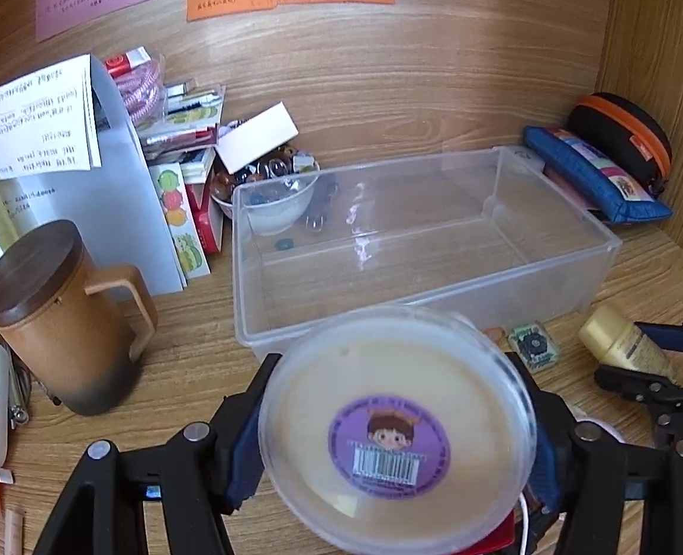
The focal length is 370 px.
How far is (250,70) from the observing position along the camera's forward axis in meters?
0.31

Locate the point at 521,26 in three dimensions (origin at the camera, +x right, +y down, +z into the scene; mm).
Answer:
(203, -301, 318)

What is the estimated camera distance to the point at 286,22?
28.8cm

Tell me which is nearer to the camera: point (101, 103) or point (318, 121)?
point (101, 103)

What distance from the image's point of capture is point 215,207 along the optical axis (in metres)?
0.32

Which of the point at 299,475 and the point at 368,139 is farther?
the point at 368,139

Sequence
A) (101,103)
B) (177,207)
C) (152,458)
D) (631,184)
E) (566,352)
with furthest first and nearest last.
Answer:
(631,184)
(177,207)
(566,352)
(101,103)
(152,458)

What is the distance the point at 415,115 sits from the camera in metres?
0.38

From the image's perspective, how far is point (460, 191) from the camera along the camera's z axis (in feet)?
1.09

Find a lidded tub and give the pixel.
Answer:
(397, 430)

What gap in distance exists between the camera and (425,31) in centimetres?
31.6

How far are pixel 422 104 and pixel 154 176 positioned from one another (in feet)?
0.96

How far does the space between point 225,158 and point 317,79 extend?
5.11 inches

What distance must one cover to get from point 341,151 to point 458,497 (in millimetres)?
375

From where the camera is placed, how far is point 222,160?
311 millimetres

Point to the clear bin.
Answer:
(424,262)

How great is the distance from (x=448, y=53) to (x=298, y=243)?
26.6cm

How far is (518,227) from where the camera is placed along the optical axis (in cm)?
32.1

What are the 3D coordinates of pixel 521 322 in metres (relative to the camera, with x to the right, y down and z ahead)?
(0.128, 0.033, 0.237)
